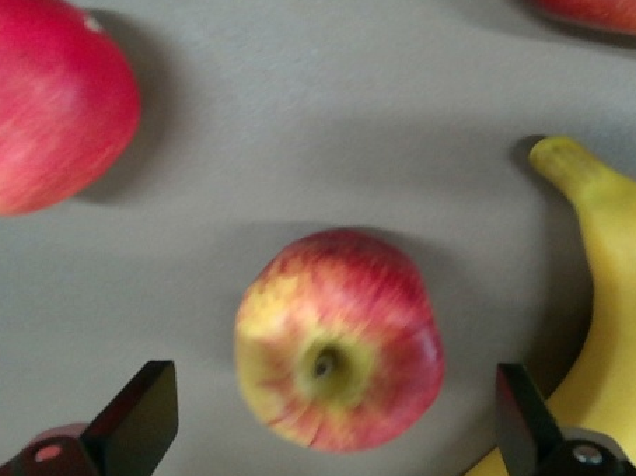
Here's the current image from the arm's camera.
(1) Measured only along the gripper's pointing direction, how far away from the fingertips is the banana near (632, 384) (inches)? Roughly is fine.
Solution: Looks like 1 in.
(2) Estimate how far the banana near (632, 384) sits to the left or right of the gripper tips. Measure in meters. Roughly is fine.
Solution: Roughly 0.10 m right.
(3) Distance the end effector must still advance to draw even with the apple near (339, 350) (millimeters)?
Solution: It's 7 mm.
